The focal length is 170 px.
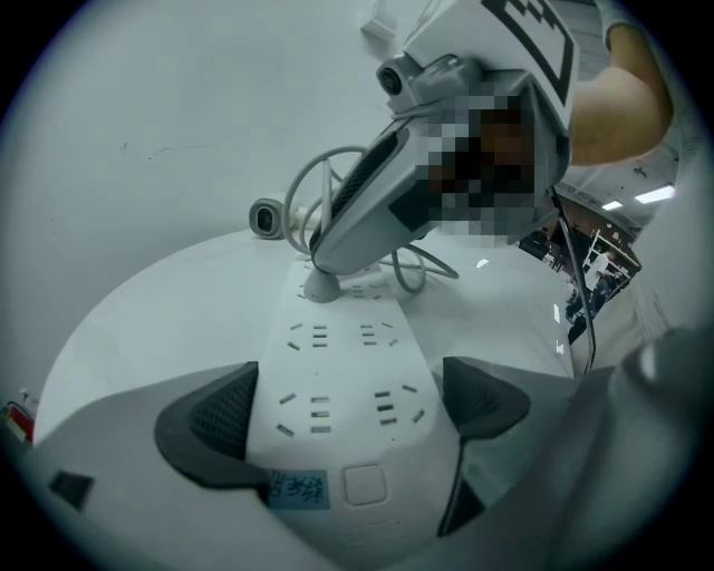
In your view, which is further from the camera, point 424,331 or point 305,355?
point 424,331

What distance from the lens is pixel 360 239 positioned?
0.274 feet

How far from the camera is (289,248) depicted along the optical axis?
253mm

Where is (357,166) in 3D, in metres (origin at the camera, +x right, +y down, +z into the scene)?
(0.001, -0.085, 0.106)

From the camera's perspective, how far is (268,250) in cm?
24.0

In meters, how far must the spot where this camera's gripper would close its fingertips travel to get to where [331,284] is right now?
0.060

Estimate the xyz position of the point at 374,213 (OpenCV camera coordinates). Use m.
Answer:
(0.008, -0.032, 0.072)

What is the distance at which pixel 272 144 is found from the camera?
26.2cm

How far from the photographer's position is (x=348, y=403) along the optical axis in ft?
0.236

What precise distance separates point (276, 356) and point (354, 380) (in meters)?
0.045

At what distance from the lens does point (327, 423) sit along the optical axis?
0.063m

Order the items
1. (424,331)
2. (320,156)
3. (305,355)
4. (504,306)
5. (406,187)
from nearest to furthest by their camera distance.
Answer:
(406,187), (305,355), (320,156), (424,331), (504,306)

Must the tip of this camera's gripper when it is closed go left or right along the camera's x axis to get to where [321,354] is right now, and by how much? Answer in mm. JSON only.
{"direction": "left", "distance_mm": 27}

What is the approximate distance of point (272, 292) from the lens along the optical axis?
0.161 m

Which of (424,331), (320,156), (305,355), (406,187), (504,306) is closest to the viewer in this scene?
(406,187)

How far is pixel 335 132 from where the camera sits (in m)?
0.311

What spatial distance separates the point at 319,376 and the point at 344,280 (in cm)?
8.2

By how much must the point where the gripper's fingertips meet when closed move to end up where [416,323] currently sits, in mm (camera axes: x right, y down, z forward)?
(47, -18, 37)

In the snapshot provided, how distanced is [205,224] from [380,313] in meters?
0.387

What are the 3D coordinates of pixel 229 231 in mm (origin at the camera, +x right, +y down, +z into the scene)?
(-270, -114, 301)

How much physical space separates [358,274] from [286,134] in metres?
0.355

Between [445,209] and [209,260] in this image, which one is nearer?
[445,209]

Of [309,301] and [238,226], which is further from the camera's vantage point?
[238,226]

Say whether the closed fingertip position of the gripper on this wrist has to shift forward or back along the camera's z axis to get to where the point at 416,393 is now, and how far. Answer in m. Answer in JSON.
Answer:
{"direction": "back", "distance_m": 0.039}

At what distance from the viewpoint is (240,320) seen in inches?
4.97

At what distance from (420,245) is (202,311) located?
0.358 metres

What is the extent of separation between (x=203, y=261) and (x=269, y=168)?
230 mm
